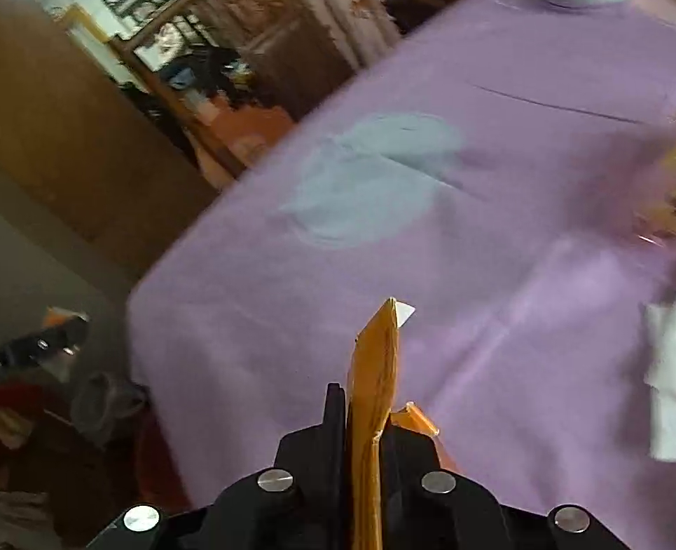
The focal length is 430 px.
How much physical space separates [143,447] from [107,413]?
89.8 cm

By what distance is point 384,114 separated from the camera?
1.320 feet

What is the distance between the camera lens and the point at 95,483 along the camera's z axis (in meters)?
1.197

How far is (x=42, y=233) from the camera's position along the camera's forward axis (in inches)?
49.27

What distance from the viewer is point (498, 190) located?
0.285 metres

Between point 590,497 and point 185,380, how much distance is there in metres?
0.301

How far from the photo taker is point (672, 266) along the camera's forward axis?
0.621 ft

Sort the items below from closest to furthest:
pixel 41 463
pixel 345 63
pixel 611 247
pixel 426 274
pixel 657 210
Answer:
pixel 657 210
pixel 611 247
pixel 426 274
pixel 345 63
pixel 41 463

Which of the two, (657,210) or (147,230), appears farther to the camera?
(147,230)

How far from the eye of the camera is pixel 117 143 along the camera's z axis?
1.510 meters

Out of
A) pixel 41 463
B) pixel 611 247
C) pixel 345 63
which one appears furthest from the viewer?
pixel 41 463

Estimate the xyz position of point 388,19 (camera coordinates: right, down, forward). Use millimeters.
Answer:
(215, -1160, 1697)

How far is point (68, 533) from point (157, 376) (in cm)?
105.9

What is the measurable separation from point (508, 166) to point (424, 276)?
107 mm

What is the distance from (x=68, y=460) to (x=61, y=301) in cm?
55.1

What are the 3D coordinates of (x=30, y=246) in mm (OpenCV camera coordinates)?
(-994, -99, 1129)

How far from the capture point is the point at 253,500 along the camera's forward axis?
0.238 feet

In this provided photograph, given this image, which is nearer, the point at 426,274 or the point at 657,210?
the point at 657,210

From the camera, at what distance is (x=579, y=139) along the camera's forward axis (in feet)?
0.888

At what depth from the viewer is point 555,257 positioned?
0.235 m

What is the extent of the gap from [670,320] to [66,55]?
1.807m

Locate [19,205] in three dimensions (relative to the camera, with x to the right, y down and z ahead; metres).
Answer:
(-1.144, -0.255, 1.218)
